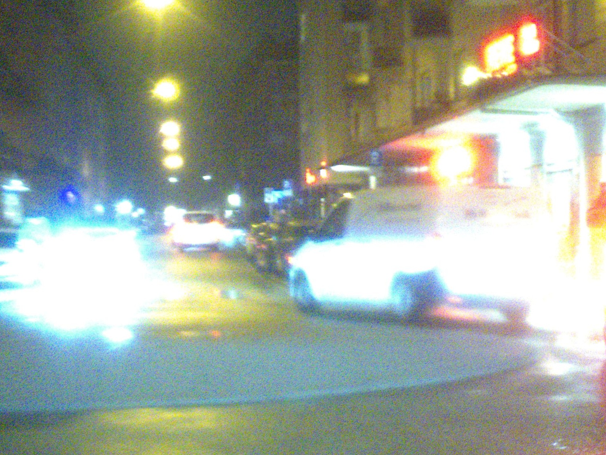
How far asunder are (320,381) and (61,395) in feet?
6.96

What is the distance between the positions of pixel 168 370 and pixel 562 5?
18177mm

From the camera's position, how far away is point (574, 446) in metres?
8.56

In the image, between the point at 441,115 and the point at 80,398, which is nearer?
the point at 80,398

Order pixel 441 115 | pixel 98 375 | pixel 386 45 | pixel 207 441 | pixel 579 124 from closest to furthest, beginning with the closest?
pixel 207 441 < pixel 98 375 < pixel 579 124 < pixel 441 115 < pixel 386 45

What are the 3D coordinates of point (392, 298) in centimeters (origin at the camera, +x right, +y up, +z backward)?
(121, -94, -1832)

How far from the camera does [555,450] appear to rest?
8373 mm

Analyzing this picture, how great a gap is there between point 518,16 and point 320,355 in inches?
798

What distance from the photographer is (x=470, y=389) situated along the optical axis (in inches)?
432

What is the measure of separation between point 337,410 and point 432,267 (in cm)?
742

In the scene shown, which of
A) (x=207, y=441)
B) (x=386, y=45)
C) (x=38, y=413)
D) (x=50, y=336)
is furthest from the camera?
(x=386, y=45)

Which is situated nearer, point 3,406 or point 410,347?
point 3,406

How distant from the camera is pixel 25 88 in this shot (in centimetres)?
6552

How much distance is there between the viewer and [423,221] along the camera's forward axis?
17617mm

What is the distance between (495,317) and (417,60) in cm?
2889

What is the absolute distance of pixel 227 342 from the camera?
13.9m

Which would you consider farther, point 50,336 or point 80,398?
point 50,336

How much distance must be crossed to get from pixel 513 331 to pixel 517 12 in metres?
16.2

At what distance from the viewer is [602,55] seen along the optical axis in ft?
81.5

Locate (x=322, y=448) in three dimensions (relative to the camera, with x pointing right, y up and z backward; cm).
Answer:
(12, -137, -853)

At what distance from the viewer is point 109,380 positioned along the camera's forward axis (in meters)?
11.3

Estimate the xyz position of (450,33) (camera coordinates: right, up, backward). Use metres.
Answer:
(4.28, 5.62, -39.62)

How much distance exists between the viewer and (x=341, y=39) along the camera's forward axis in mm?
72046
